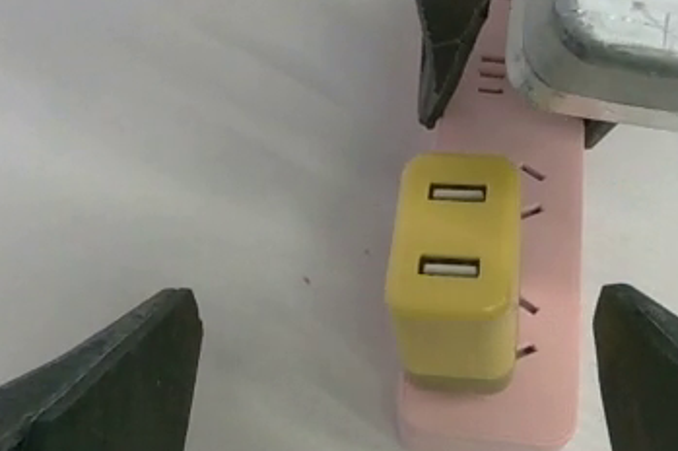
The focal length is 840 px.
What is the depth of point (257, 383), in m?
0.224
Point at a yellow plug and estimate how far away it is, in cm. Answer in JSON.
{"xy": [455, 243], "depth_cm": 17.3}
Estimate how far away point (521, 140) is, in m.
0.246
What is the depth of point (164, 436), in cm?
12.4
